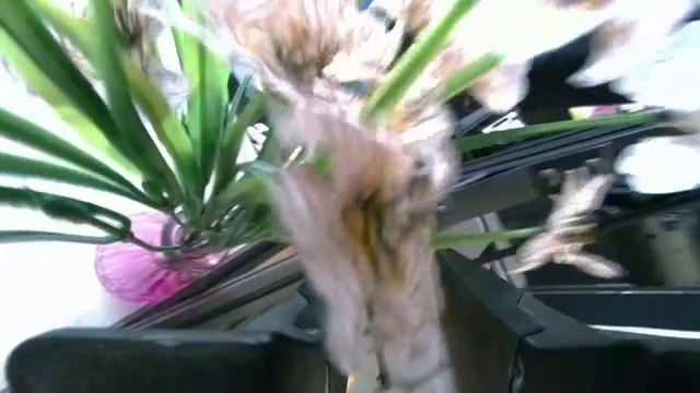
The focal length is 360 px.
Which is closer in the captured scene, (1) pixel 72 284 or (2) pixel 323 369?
(2) pixel 323 369

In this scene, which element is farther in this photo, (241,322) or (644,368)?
(241,322)

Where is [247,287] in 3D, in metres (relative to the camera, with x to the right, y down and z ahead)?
(-0.062, 0.052, 0.207)

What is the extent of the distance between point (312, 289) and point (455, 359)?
0.132ft

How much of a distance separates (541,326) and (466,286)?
0.019 m

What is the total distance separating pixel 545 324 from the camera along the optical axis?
0.199ft

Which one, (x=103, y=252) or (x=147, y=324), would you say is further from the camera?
(x=103, y=252)

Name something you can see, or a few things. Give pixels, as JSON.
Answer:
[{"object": "pink vase", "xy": [143, 268]}]

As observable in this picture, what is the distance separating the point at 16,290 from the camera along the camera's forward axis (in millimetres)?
228

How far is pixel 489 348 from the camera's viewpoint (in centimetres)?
6.7

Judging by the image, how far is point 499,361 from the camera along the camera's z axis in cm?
6.4

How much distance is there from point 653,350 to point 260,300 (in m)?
0.199

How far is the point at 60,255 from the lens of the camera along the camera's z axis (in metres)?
0.246

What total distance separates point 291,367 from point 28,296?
0.927 ft

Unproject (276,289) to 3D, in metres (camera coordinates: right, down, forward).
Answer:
(-0.045, 0.053, 0.208)

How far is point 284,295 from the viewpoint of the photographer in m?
0.211

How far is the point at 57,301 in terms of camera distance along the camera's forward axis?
0.786ft

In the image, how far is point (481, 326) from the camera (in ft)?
0.231
